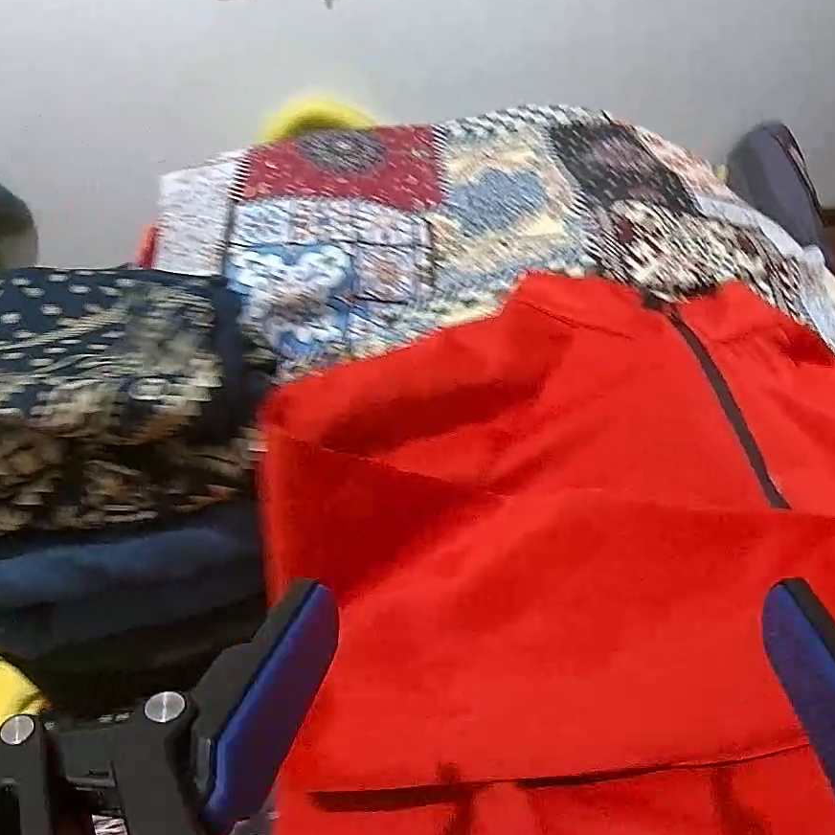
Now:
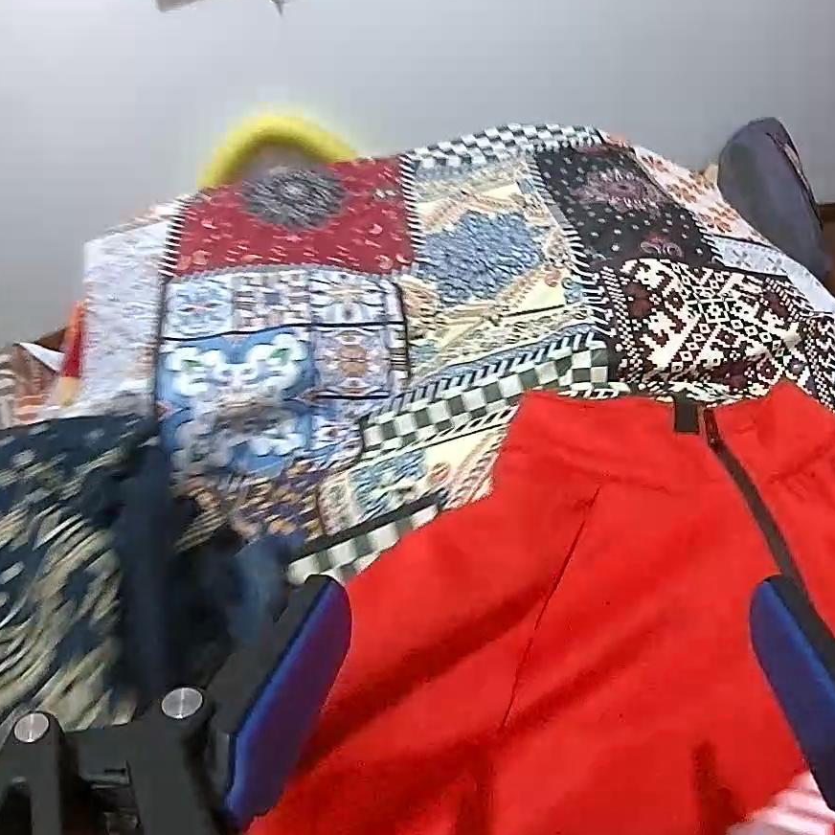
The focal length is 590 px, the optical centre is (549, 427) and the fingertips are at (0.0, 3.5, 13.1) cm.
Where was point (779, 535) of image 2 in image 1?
[723, 381]
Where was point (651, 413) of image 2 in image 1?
[621, 290]
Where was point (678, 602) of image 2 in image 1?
[634, 408]
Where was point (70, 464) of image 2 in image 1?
[168, 284]
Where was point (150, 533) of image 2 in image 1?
[228, 341]
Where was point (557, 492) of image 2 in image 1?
[536, 329]
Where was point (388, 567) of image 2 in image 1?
[394, 356]
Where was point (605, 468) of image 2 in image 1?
[579, 319]
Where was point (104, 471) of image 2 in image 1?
[196, 291]
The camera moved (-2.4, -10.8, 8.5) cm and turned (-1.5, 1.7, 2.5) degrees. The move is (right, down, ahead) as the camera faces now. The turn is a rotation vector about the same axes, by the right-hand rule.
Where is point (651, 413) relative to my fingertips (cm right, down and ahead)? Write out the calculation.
Match in image 1: (621, 290)
Lens distortion: small
Without the rotation = (621, 290) rotated by (1.5, -1.7, -2.5) degrees = (597, 271)
Parallax in y = 271 - 413 = -142 px
Pixels from centre = 271 - 427 = -156 px
Depth = (focal length * move down - pixels from centre * move ahead) / parallax = (590 * (-10.8) - (-156) * 8.5) / (-142) = (-6372 - (-1326)) / (-142) = -5046 / (-142) = 35.5 cm
Right of the camera = (x - centre x) * depth / focal length = (651 - 549) * 35.5 / 590 = 6.1 cm
Down from the camera = (y - centre y) * depth / focal length = (413 - 427) * 35.5 / 590 = -0.8 cm
From the fingertips = (right, down, depth) - fingertips = (6.1, -0.8, 35.5) - (0.0, 3.5, 13.1) = (6.1, -4.3, 22.4) cm
Between the fingers? no
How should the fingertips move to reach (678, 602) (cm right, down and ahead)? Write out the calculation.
Match in image 1: (634, 408)
Lens distortion: small
Without the rotation = (634, 408) rotated by (1.5, -1.7, -2.5) degrees = (615, 389)
Parallax in y = 389 - 602 = -213 px
Pixels from centre = 389 - 427 = -38 px
Depth = (focal length * move down - pixels from centre * move ahead) / parallax = (590 * (-10.8) - (-38) * 8.5) / (-213) = (-6372 - (-323)) / (-213) = -6049 / (-213) = 28.4 cm
Right of the camera ~ 6.5 cm
Down from the camera ~ 8.9 cm
From the fingertips = (right, down, depth) - fingertips = (6.5, 8.9, 28.4) - (0.0, 3.5, 13.1) = (6.5, 5.4, 15.3) cm
Between the fingers? no
